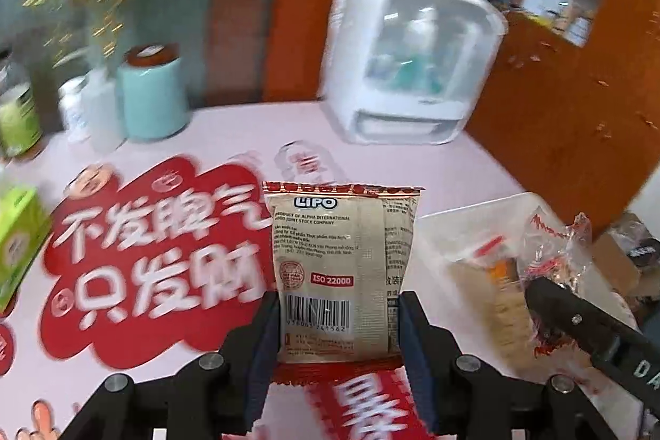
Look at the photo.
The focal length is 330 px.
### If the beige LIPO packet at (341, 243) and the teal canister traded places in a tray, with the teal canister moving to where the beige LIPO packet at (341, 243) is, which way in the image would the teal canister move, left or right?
right

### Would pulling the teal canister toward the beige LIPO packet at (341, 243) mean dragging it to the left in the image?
no

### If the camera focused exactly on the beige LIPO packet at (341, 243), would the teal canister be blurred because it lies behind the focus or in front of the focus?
behind the focus

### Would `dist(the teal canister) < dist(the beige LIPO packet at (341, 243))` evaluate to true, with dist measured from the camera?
no

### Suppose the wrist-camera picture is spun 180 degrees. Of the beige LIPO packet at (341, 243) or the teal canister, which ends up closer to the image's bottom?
the teal canister

